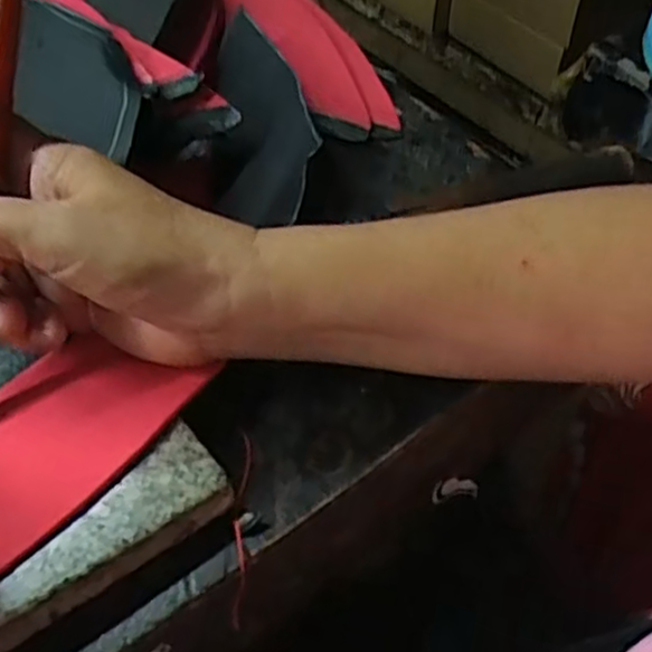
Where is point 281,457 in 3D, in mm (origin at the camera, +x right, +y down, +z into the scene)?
(-17, 52, 303)

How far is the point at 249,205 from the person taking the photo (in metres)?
0.385

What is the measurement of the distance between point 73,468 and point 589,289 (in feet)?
0.648

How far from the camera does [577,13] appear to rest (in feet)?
2.774

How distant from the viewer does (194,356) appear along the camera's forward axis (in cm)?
29.4

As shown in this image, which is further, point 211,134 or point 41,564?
point 211,134

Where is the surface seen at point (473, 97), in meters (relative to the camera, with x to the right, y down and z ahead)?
(0.215, -0.329, 1.085)

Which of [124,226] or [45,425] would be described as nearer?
[124,226]

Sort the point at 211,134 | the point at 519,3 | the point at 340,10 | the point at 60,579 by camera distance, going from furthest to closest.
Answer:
the point at 340,10 → the point at 519,3 → the point at 211,134 → the point at 60,579

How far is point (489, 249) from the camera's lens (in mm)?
282

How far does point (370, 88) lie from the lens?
0.465 m

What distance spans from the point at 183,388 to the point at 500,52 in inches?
31.94

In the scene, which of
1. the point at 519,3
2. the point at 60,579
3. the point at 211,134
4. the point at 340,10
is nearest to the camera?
the point at 60,579

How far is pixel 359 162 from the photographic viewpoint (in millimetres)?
428

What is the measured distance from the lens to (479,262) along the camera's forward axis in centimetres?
28.1

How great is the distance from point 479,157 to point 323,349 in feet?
0.630

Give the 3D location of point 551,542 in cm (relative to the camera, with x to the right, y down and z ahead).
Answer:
(14.3, 13.7, 47.0)

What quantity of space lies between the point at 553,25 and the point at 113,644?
101.4 cm

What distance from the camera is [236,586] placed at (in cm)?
27.5

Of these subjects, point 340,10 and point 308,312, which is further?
point 340,10

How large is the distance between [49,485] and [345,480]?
105 millimetres

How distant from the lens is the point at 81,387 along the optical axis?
298 mm
